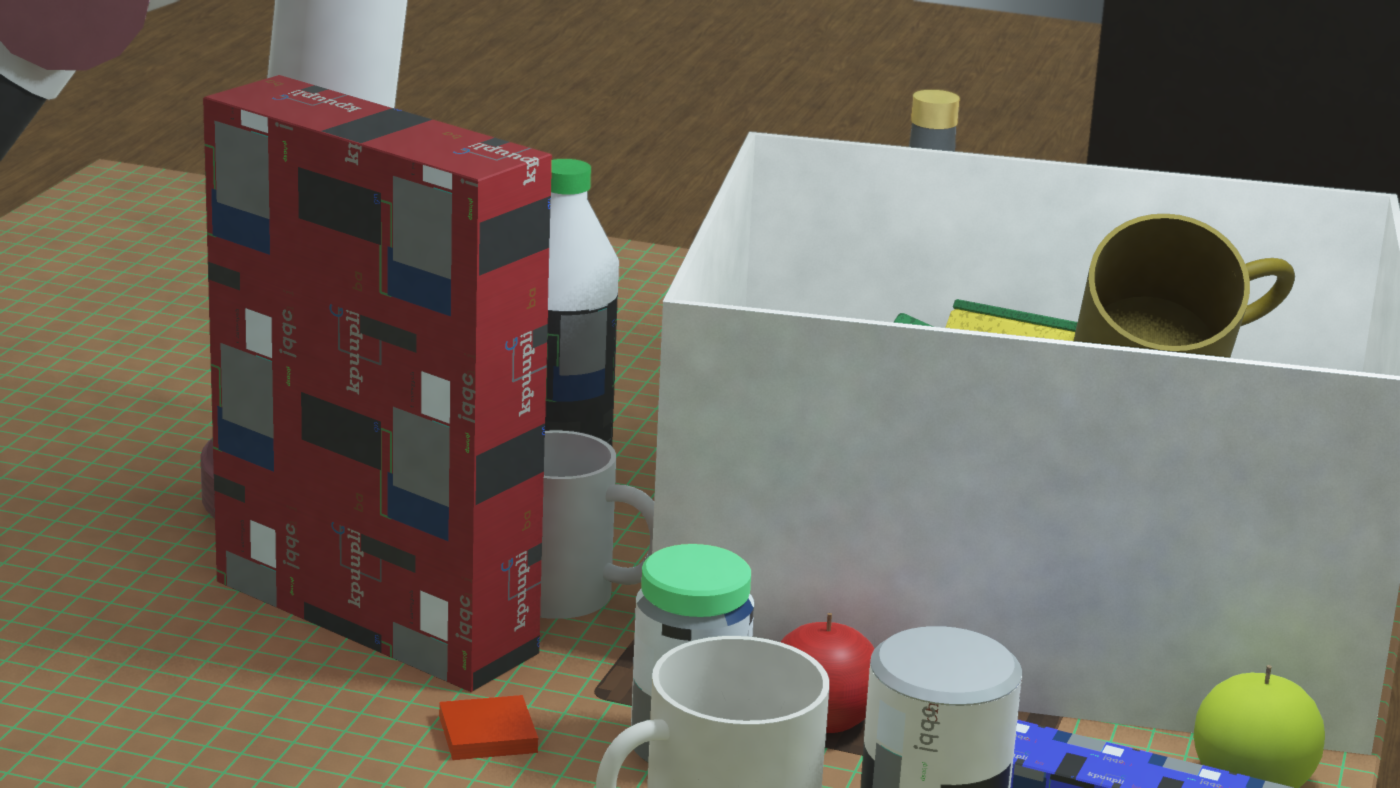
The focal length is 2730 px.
Input: What's farther from the viewpoint: the spot at (864, 434) or the spot at (603, 85)?
Output: Checking the spot at (864, 434) against the spot at (603, 85), the farther from the camera turns out to be the spot at (603, 85).
Input: What is the distance between the camera and the box at pixel (379, 373)? Round it.
Output: The camera sees the box at pixel (379, 373) at a depth of 5 ft.
Input: How far away does the mug at pixel (1174, 288) sit from the point where this was shot? Round it.
Output: Relative to the camera, the mug at pixel (1174, 288) sits at a depth of 5 ft.
Input: From where this photo was taken, how far away is the spot at (114, 639)? Round it.
Output: From where the picture was taken, the spot at (114, 639) is about 5 ft away.
